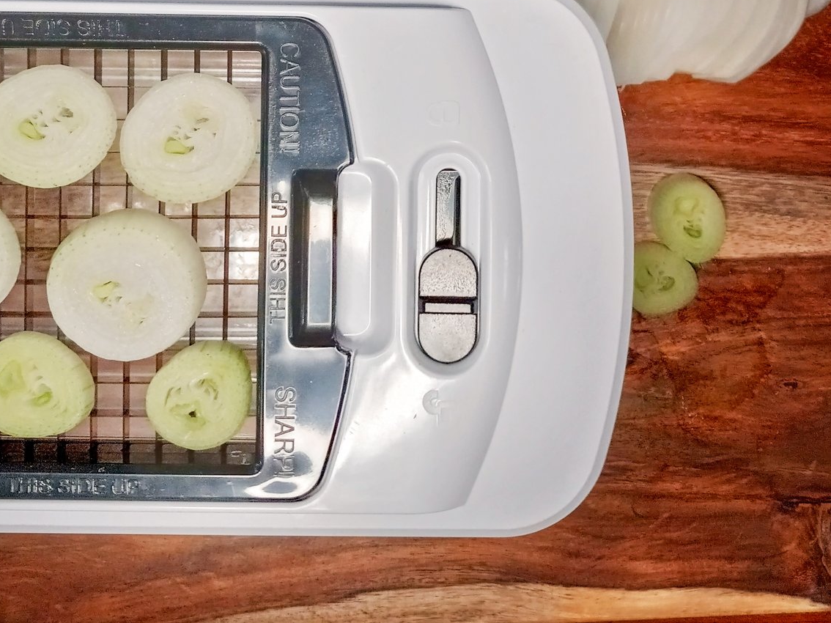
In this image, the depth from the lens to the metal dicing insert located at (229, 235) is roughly 269 mm.
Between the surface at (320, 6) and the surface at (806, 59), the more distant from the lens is the surface at (806, 59).
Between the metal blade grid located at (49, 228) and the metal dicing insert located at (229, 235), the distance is 42 mm.
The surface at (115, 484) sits 250 mm from the camera.
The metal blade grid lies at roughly 277 mm from the camera.
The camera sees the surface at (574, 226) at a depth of 251 mm.
